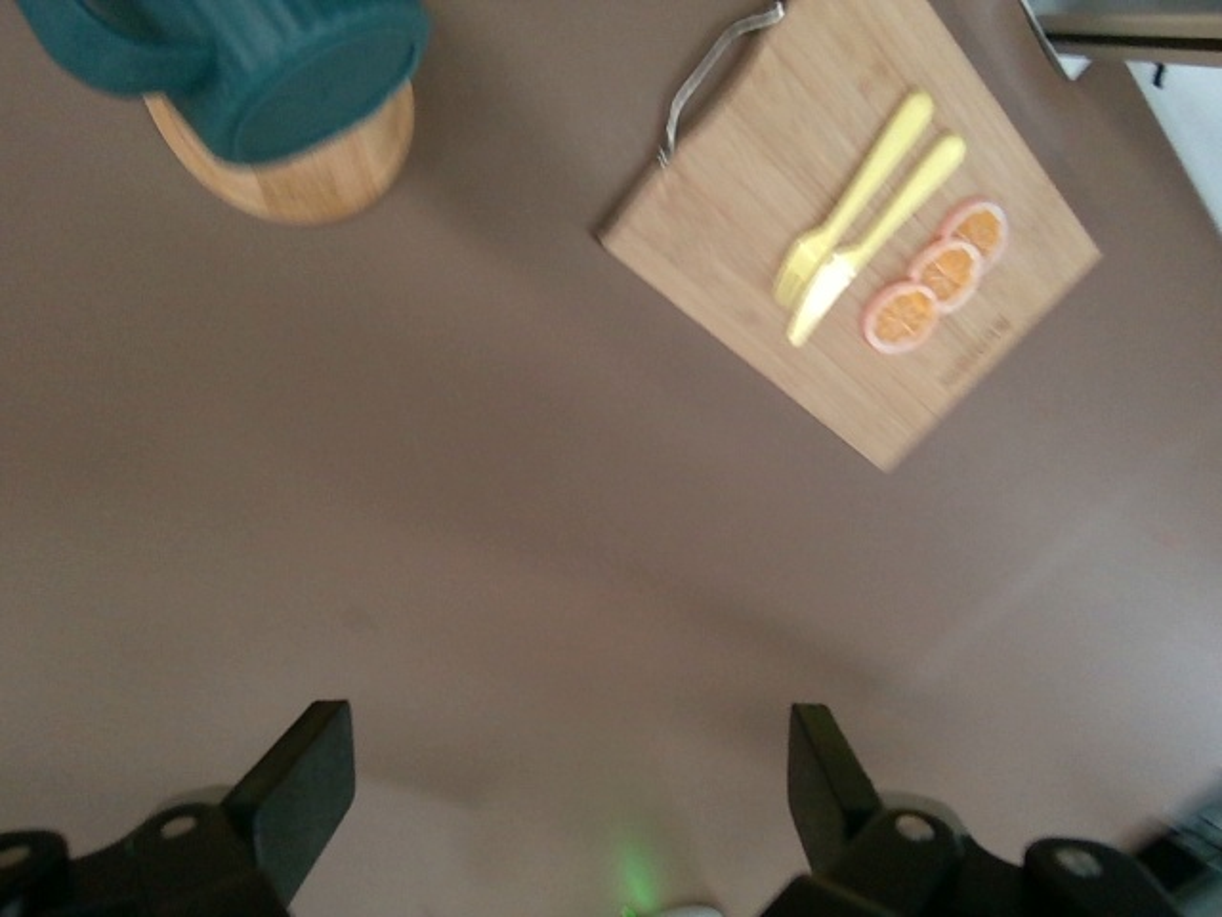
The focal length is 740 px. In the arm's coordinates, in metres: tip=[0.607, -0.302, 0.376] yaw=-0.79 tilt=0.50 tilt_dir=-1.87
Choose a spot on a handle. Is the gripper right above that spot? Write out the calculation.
Handle: at (121, 62)
Where the gripper would land: (453, 280)
Error right in the image: about -0.078 m
Error up in the image: about 0.134 m
Image right, in the arm's axes = (cos(yaw), sin(yaw)) = (cos(-0.79), sin(-0.79)) = (0.704, -0.710)
Image up, in the arm's axes = (-sin(yaw), cos(yaw)) = (0.710, 0.704)
Move = error right * image right + error up * image up = -0.078 * (0.704, -0.710) + 0.134 * (0.710, 0.704) = (0.040, 0.150) m
Target = tip + move = (0.607, -0.302) + (0.040, 0.150) = (0.647, -0.152) m
Length of the move = sqrt(0.040^2 + 0.150^2) = 0.155 m
Lined up (within 0.02 m)? 0.155 >= 0.02, so no
